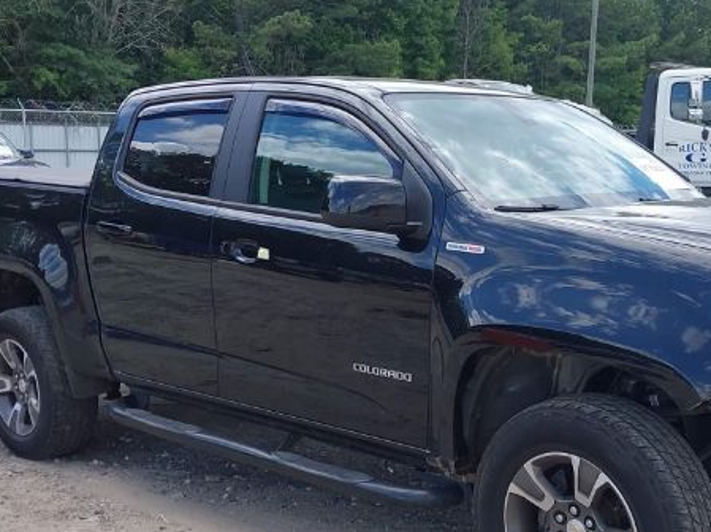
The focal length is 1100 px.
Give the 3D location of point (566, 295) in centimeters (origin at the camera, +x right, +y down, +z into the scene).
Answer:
(70, 10, 363)

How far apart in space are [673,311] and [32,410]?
382 cm

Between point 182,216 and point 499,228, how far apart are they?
1.75 meters

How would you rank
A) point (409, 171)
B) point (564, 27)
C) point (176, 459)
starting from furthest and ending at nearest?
point (564, 27) → point (176, 459) → point (409, 171)

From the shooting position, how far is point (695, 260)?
340cm

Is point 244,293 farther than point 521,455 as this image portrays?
Yes

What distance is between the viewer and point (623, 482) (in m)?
3.43

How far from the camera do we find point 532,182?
4416 millimetres

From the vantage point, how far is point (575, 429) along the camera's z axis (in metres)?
3.55

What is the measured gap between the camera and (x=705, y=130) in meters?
15.7

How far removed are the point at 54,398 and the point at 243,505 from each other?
1.23m

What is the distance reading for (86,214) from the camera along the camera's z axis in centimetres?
564

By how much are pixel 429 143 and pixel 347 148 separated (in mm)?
390

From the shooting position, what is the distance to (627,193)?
4651mm

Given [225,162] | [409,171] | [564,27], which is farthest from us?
[564,27]

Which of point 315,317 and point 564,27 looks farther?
point 564,27

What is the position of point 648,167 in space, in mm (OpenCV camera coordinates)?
(1385, -471, 5105)

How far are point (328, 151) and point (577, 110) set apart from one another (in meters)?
1.51

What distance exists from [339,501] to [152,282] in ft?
4.47

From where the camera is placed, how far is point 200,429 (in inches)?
204

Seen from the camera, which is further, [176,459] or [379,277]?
[176,459]

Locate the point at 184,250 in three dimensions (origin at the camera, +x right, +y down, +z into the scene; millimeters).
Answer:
(-759, -66, 5055)

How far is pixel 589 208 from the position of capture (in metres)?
4.35
